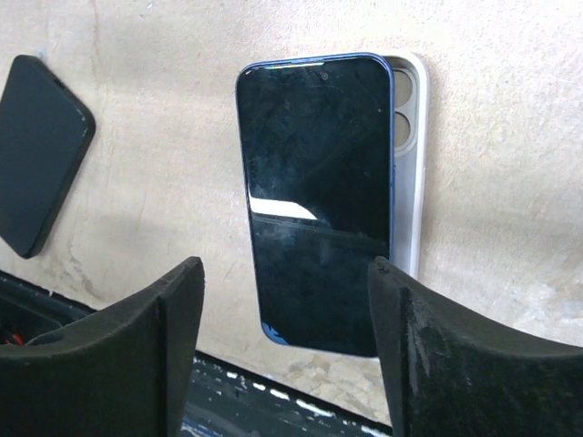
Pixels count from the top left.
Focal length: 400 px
Check the photo: how much farther is pixel <148, 171> than pixel <474, 194>? Round it.
~0.07 meters
Pixel <376, 211> — depth? Round it.
~0.18 meters
Based on this photo, what's the distance between pixel <128, 214> and pixel <376, 211>? Round it.
~0.17 meters
pixel <134, 338> vs pixel <72, 135>, which is further away
Pixel <72, 135>
